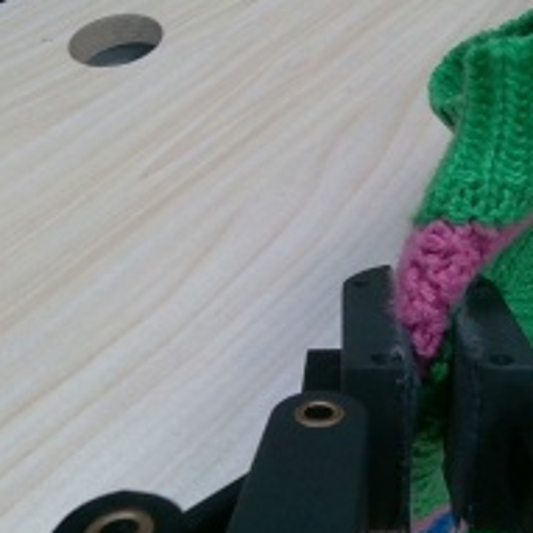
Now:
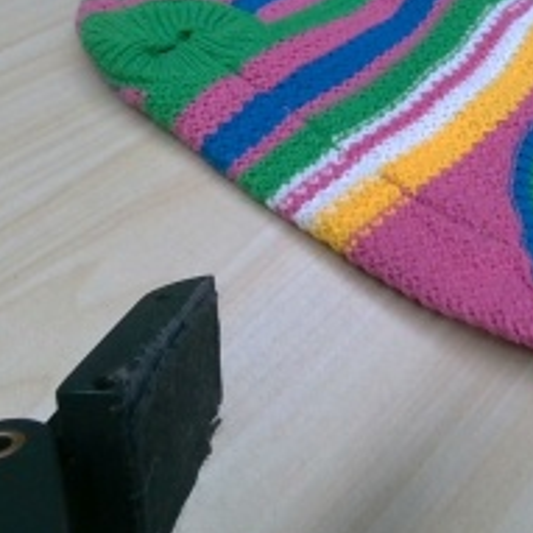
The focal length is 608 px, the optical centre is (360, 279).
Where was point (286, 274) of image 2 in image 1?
out of view
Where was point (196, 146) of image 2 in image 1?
hidden
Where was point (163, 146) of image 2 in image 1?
hidden
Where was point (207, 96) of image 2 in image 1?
hidden
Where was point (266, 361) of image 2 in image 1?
out of view
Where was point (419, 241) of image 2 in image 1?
out of view
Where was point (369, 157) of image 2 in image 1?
out of view
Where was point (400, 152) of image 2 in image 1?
out of view
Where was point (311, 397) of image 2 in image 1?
out of view
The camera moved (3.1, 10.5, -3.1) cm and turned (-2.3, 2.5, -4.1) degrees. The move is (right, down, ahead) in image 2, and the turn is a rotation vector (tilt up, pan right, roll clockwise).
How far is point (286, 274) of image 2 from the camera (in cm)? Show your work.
Match in image 1: out of view, so can't triangulate
Estimated depth ≈ 18.5 cm
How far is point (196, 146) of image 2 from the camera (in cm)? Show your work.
Match in image 1: hidden, so can't triangulate
Estimated depth ≈ 20.5 cm
